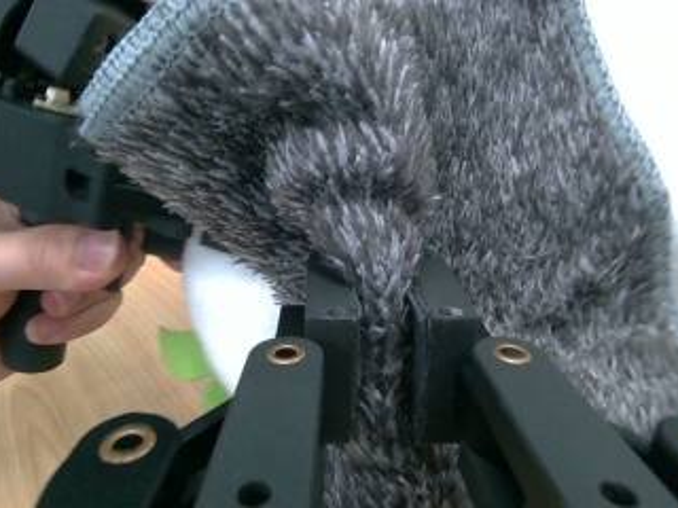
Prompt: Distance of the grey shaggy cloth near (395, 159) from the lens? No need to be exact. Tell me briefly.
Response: I'd estimate 8 centimetres.

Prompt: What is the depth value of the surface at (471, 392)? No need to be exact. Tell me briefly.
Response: I'd say 7 centimetres.

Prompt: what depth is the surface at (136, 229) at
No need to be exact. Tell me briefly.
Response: Approximately 15 centimetres.

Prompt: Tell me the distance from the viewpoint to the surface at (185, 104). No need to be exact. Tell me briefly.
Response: About 8 centimetres.

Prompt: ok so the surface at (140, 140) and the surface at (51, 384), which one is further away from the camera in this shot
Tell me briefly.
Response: Probably the surface at (51, 384).

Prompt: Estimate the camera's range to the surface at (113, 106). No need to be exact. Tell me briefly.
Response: The surface at (113, 106) sits about 8 centimetres away.

